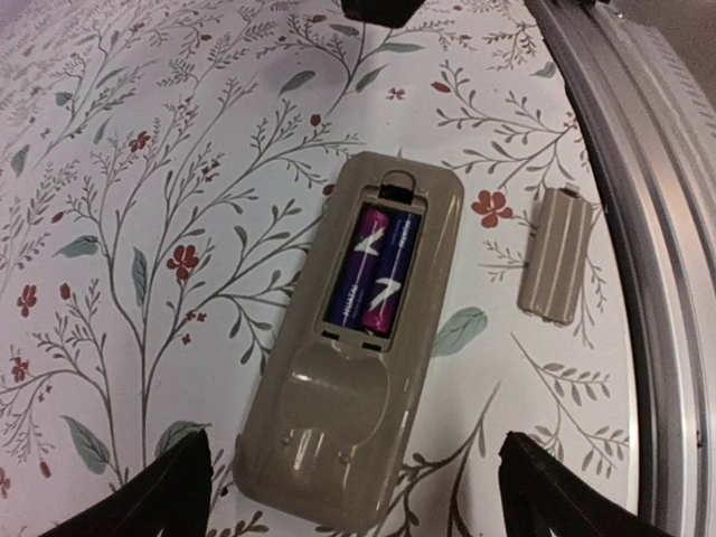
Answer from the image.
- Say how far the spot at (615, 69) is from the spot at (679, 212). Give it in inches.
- 4.7 in
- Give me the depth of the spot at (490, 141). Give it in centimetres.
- 17.0 cm
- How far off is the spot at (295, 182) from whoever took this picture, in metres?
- 0.163 m
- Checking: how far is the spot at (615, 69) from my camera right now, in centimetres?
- 20.0 cm
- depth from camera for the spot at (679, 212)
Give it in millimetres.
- 150 mm
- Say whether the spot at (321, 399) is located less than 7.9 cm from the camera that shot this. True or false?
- false
